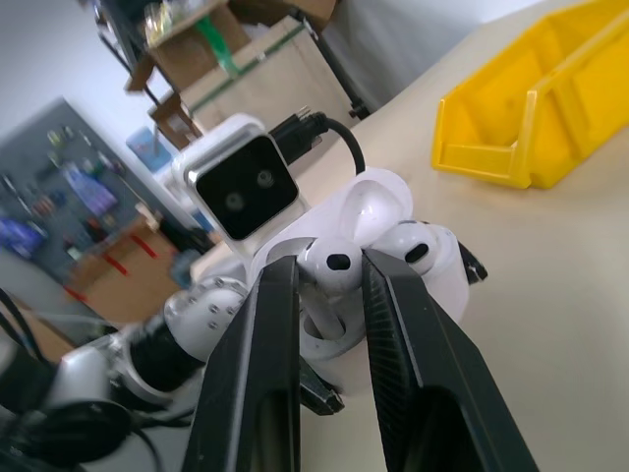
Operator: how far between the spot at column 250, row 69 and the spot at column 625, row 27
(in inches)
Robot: About 32.1 in.
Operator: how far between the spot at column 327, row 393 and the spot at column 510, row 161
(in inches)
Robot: About 10.2 in.
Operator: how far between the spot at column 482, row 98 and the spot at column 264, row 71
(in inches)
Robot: About 27.3 in.
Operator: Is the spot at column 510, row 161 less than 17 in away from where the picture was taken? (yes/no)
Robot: Yes.
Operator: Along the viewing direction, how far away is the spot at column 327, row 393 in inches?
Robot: About 5.3 in.
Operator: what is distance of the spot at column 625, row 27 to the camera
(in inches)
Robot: About 11.0 in.
